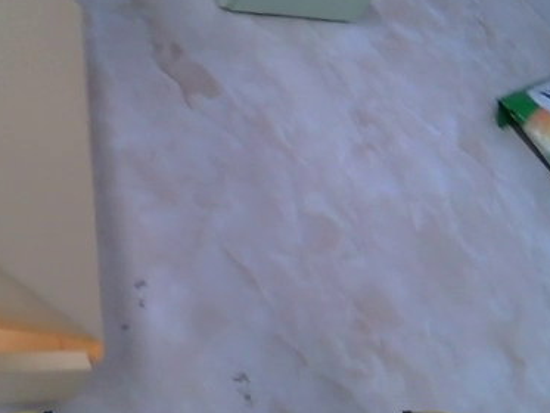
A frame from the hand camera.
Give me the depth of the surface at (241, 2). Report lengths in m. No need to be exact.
0.34 meters, roughly.
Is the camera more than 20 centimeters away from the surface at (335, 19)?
yes
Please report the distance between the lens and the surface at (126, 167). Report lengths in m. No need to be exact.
I'd say 0.25 meters.
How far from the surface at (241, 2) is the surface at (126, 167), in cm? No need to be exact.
Close to 15 centimeters.
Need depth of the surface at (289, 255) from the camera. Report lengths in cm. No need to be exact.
26 centimeters, roughly.
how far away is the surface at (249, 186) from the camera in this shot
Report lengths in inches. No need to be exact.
Its depth is about 11 inches.
